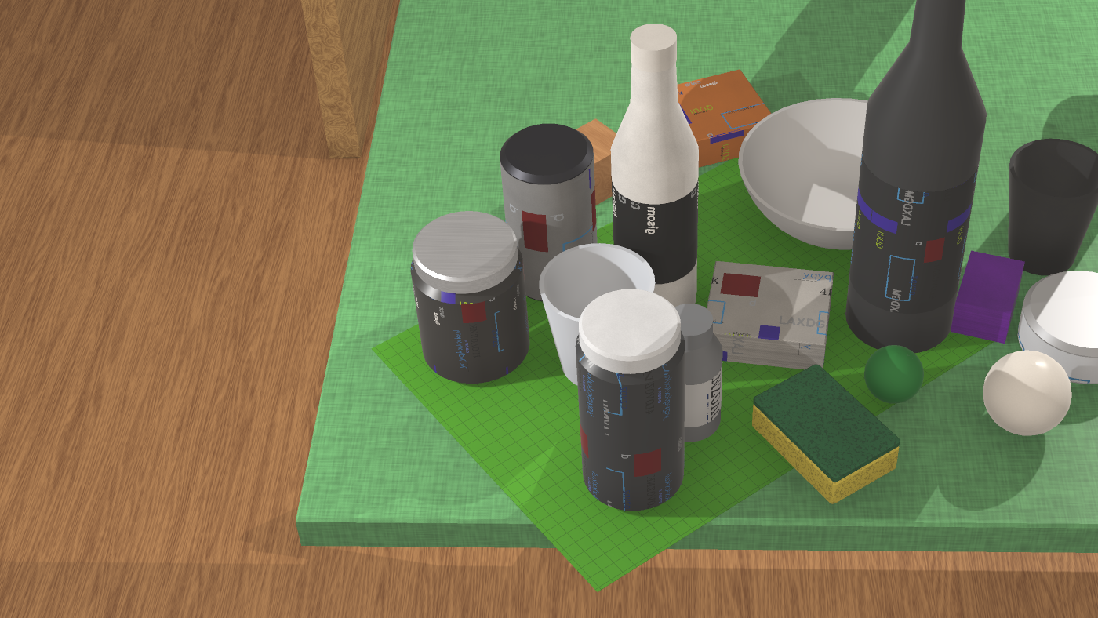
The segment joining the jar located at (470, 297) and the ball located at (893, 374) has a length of 0.289m.
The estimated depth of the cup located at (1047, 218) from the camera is 1.179m.
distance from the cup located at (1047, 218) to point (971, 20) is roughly 0.338m
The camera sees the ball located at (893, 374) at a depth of 1.116m.
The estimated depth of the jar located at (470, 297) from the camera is 1.114m.
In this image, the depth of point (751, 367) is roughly 1.174m.
